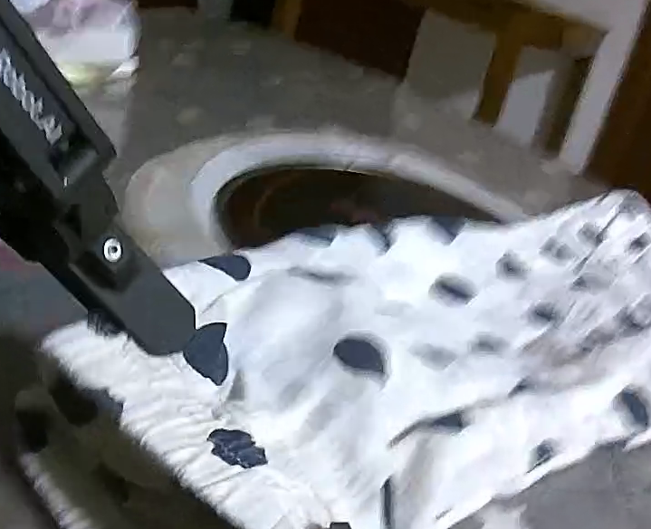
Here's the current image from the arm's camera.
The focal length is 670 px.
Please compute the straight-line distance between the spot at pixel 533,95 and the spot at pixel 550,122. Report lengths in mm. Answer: Close to 122 millimeters.
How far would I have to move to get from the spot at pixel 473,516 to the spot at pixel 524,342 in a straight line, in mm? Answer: The distance is about 106 millimeters.
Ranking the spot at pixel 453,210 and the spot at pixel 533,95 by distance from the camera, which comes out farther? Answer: The farther one is the spot at pixel 533,95.
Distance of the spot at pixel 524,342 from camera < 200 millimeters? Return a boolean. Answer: false
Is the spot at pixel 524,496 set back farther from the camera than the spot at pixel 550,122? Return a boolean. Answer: false
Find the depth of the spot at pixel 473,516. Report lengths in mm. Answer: About 240 millimeters.
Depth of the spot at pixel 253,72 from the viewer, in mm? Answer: Roughly 722 millimeters from the viewpoint.
